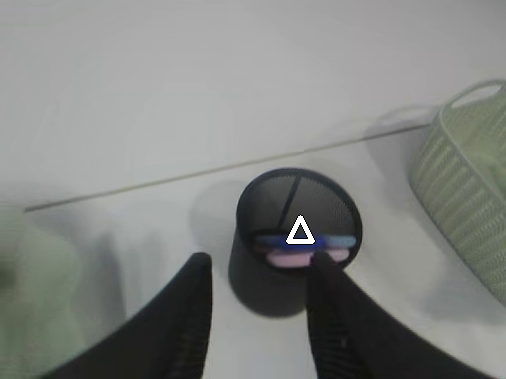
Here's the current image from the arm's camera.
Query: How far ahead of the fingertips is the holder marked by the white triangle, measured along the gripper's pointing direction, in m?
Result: 0.175 m
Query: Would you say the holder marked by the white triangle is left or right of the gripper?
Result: right
